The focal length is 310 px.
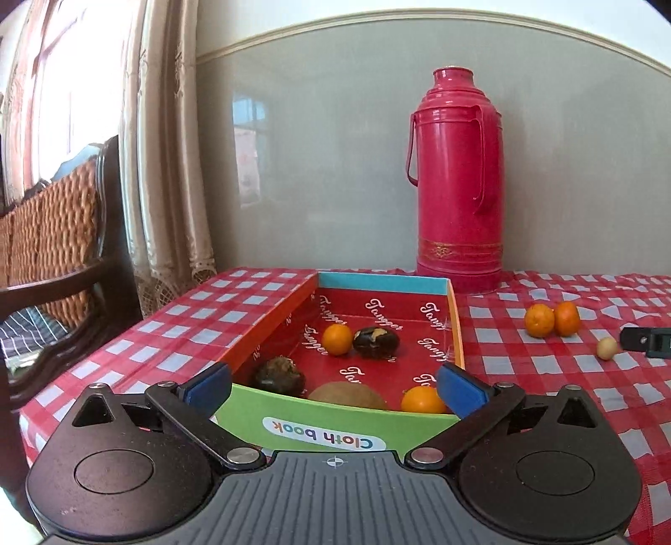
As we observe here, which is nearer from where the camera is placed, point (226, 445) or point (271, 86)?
point (226, 445)

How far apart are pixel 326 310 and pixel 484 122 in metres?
0.301

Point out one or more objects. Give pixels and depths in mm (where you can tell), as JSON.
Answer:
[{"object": "wicker chair", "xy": [50, 234]}, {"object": "curtain", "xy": [167, 146], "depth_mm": 522}, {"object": "shallow red-lined box", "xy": [327, 424], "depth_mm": 153}, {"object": "tall red thermos", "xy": [458, 180], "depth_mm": 370}, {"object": "brown kiwi", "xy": [347, 395], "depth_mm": 172}]

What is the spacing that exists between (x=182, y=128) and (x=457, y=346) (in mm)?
615

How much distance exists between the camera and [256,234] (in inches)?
24.84

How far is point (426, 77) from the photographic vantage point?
0.448 m

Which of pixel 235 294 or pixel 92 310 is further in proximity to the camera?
pixel 92 310

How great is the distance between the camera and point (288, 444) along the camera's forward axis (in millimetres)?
170

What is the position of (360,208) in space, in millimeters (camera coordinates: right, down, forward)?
(46, -147, 559)

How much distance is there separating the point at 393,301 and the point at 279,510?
31.5 cm

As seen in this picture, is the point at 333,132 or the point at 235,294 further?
the point at 333,132

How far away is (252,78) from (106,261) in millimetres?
504

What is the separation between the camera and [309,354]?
0.966 feet

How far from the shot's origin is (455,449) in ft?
0.202

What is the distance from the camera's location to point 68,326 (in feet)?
1.972

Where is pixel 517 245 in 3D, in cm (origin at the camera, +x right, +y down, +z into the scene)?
(33.1, -8.0, 50.0)

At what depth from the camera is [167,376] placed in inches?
10.24

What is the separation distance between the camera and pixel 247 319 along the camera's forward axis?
380 mm
